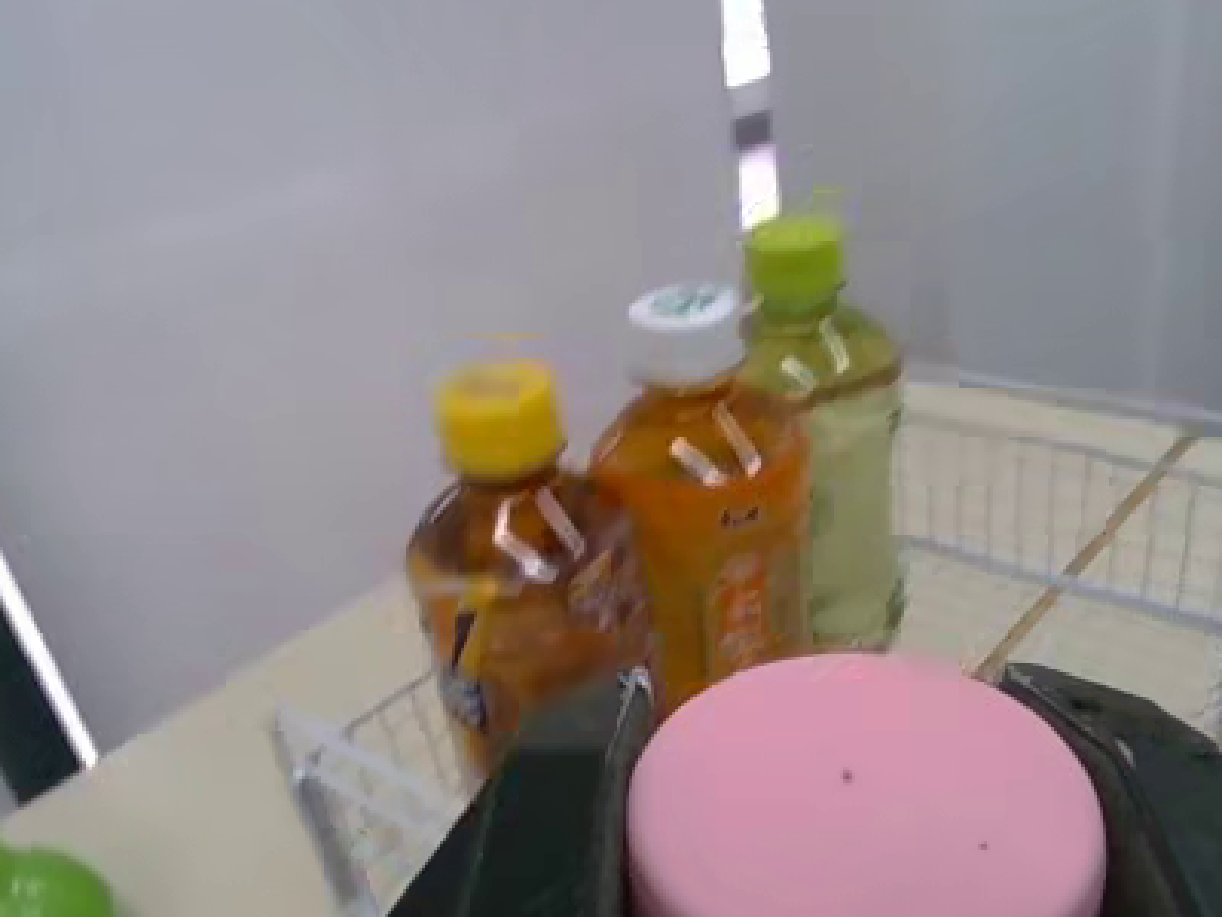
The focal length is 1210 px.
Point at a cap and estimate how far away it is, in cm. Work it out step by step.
Location: (869, 835)
Edge pixels: (633, 915), (1095, 915)
Size in pixels = 1095 − 633 = 462 px
Actual size ≈ 2.7 cm
Distance from the camera = focal length × actual size ÷ size in pixels = 1210 × 2.7 ÷ 462 = 7.1 cm
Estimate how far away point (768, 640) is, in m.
0.37
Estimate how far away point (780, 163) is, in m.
1.11
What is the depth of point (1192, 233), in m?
0.98
